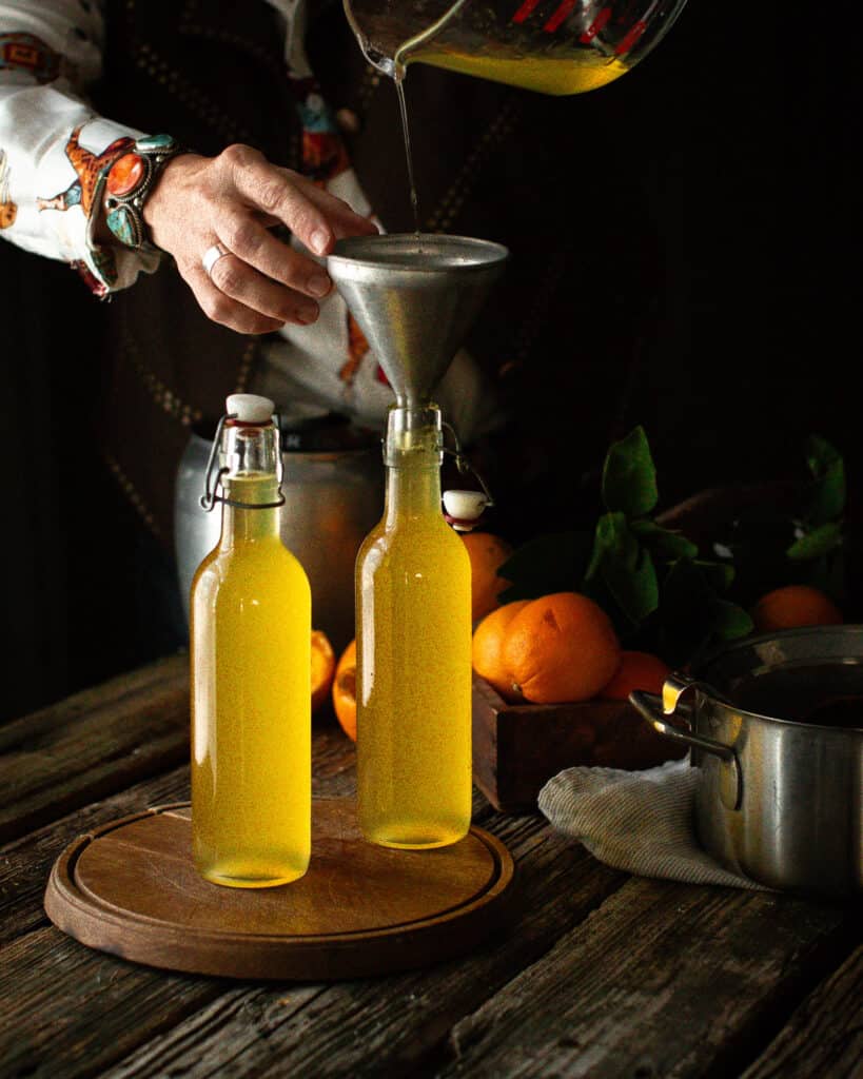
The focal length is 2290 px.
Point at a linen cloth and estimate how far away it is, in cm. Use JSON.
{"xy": [636, 821], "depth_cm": 147.9}
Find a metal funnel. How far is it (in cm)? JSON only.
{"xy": [415, 300], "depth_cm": 134.9}
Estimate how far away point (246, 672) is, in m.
1.359
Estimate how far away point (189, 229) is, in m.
1.555
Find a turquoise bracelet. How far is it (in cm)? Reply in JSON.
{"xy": [135, 187], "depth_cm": 162.7}
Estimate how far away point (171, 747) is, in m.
1.681
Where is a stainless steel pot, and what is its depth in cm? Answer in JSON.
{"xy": [307, 511], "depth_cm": 178.8}
